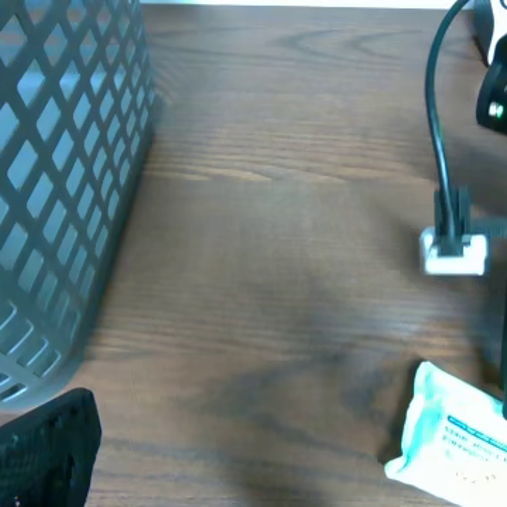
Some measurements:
Along the line the hand is pointing, how far ahead of the fingertips does the packet seen at (468,462) lie (metres)? Format: JSON
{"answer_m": 0.141}
In its own camera frame, must the tool tip rise or drop to point straight at the packet seen at (468,462)? Format: JSON
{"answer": "down"}
Does the end effector have to travel left to line up with the packet seen at (468,462)? Format: JSON
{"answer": false}
